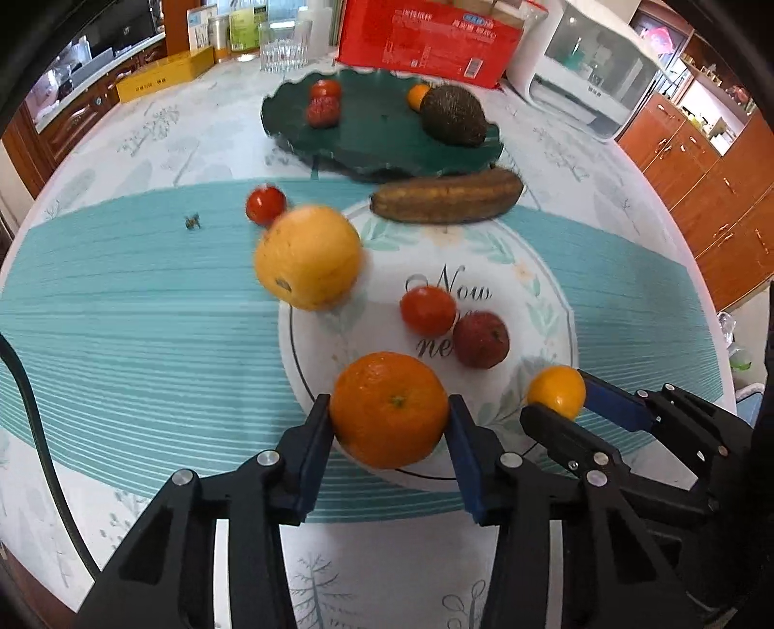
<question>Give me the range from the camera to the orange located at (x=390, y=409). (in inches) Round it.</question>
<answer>4</answer>
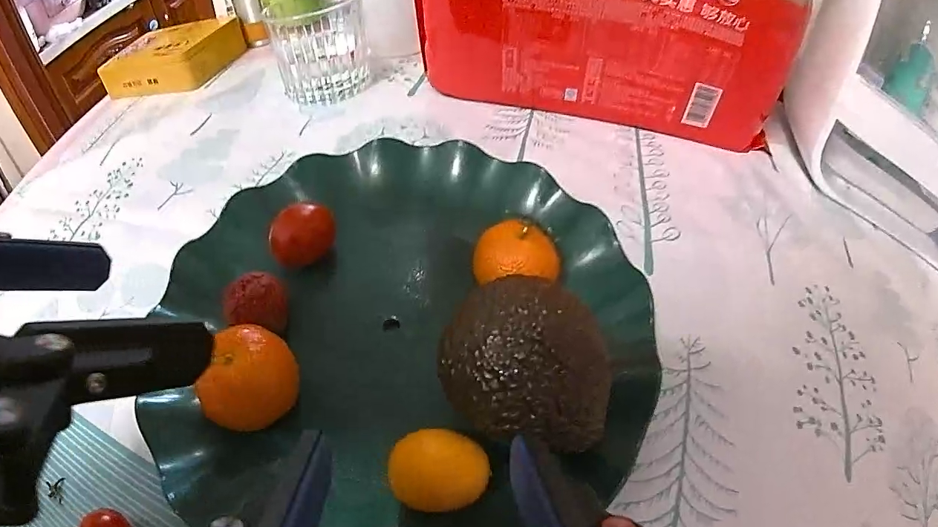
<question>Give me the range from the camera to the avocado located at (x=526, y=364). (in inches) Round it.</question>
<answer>6</answer>
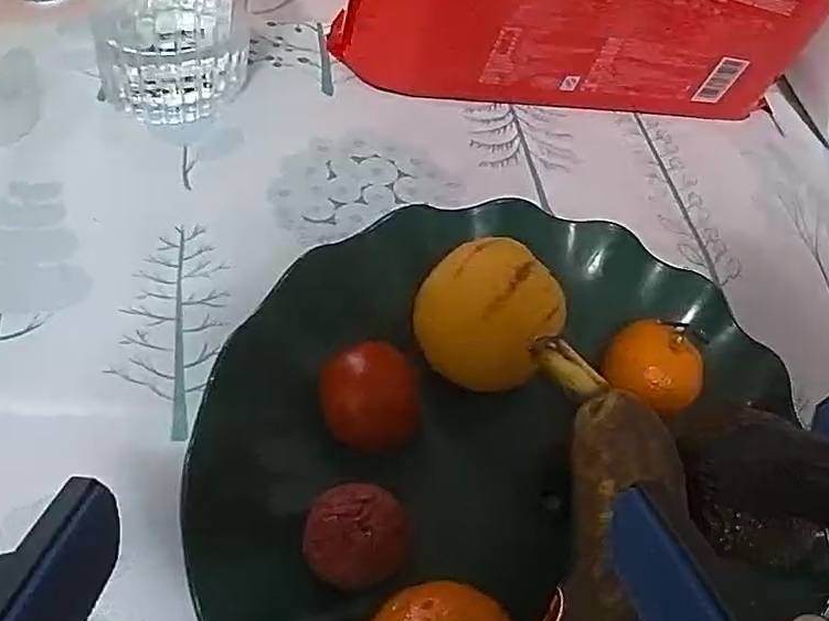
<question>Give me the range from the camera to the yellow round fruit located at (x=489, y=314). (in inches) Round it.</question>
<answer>8</answer>
